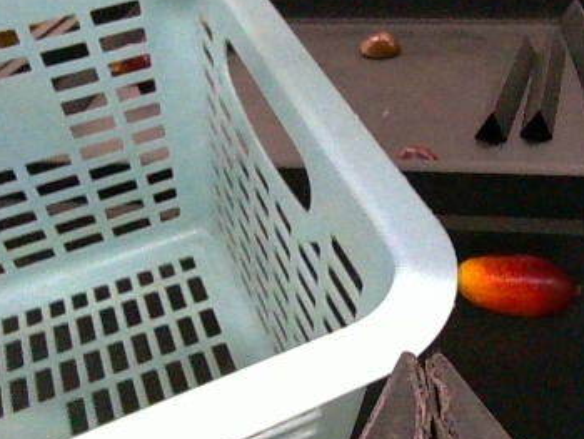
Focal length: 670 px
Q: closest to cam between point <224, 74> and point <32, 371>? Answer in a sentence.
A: Point <224, 74> is closer to the camera.
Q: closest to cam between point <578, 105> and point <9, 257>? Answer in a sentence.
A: Point <9, 257> is closer to the camera.
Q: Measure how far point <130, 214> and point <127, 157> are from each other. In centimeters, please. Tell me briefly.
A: approx 4.4 cm
